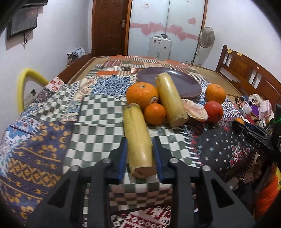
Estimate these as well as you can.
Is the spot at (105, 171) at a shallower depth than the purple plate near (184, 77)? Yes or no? Yes
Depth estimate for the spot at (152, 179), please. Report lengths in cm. Roughly 11.8 cm from the viewpoint.
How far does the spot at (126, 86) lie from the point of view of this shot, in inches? Roughly 11.4 in from the viewpoint.
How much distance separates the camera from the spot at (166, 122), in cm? 19.5 cm, roughly.
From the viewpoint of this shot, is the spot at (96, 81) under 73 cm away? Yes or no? Yes
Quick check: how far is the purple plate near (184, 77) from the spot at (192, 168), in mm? About 337 mm.
